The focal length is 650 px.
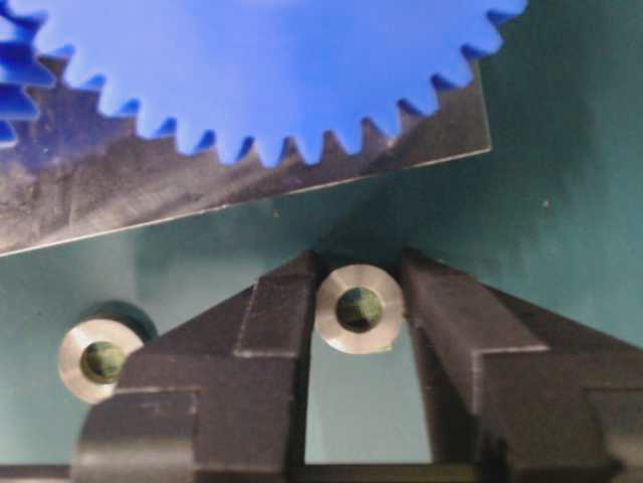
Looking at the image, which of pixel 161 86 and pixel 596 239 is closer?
pixel 161 86

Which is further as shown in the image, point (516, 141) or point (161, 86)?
point (516, 141)

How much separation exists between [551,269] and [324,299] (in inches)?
2.36

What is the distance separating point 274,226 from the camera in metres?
0.166

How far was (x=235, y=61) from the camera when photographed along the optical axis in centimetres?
9.7

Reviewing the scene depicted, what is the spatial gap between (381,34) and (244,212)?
7.8 centimetres

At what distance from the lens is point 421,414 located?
0.584 feet

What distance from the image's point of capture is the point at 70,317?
17.1 centimetres

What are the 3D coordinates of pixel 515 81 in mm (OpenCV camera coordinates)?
(48, -41, 159)

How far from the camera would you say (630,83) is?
0.159 meters

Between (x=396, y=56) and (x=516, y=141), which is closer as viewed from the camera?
(x=396, y=56)

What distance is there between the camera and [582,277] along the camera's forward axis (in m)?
0.170

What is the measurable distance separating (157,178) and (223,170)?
0.56 inches

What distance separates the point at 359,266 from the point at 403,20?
84 millimetres

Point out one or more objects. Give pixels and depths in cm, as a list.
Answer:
- washer (359, 309): 18.0 cm
- bench (563, 201): 16.6 cm
- metal plate (202, 201): 14.1 cm

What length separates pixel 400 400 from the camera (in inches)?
6.98

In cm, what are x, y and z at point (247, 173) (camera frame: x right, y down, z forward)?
(-1.5, -1.7, 14.0)

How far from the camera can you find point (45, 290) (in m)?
0.170
